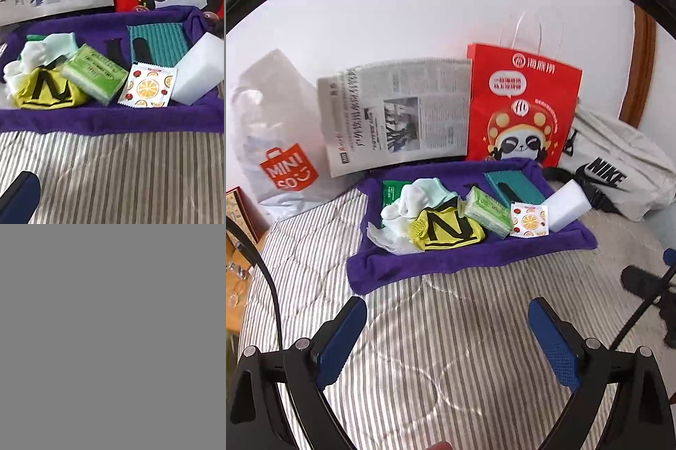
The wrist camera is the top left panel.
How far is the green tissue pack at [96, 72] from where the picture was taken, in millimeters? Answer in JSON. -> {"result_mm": 307}
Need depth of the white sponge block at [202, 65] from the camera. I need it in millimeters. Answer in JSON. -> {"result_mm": 257}
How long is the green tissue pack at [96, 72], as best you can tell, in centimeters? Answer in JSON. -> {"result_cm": 7.8}
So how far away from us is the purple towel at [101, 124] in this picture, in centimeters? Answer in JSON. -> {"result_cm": 29.0}
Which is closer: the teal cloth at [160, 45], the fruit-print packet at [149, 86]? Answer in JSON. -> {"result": "fruit-print packet"}
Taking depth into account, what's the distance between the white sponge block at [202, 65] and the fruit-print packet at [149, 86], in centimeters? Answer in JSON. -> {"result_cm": 8.3}
